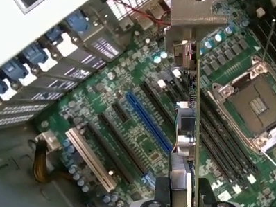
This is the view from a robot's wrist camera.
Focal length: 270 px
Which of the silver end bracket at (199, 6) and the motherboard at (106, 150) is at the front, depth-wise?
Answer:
The silver end bracket
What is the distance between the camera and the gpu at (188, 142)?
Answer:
14.4 centimetres
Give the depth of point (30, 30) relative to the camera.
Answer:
17.9 centimetres
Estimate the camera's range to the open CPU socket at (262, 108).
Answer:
30.7 centimetres
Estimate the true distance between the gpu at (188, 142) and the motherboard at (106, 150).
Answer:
19.4 centimetres
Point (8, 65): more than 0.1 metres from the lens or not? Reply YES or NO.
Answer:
YES
